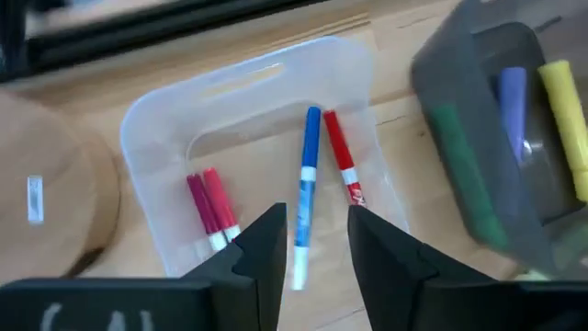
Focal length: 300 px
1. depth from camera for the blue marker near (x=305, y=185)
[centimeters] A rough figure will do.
I'd say 22 cm.
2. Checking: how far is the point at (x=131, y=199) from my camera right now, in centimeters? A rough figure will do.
Maybe 22 cm.
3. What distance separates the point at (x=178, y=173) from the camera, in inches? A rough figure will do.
That's 9 in.
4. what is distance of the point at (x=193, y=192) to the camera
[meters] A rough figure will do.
It's 0.22 m away.
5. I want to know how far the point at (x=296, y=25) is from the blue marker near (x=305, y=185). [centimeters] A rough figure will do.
Somewhere around 13 cm.
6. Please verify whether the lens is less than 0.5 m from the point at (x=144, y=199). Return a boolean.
true
